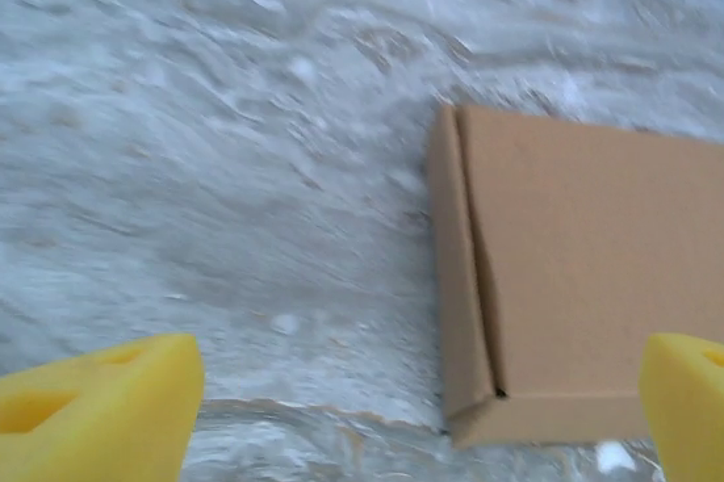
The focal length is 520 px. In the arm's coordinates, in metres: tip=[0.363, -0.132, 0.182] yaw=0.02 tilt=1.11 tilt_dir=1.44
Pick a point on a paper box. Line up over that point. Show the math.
Paper box: pixel (630, 273)
Going straight down, the gripper lands at: (309, 469)
Error right in the image: about 0.141 m
Error up in the image: about 0.084 m
Image right, in the arm's axes = (cos(yaw), sin(yaw)) = (cos(0.02), sin(0.02)) = (1.000, 0.020)
Image up, in the arm's axes = (-sin(yaw), cos(yaw)) = (-0.020, 1.000)
Move = error right * image right + error up * image up = 0.141 * (1.000, 0.020) + 0.084 * (-0.020, 1.000) = (0.139, 0.087) m
Goal = tip + move = (0.363, -0.132) + (0.139, 0.087) = (0.502, -0.045) m
Length of the move = sqrt(0.139^2 + 0.087^2) = 0.164 m
Already lined up (within 0.02 m)? 0.164 >= 0.02, so no
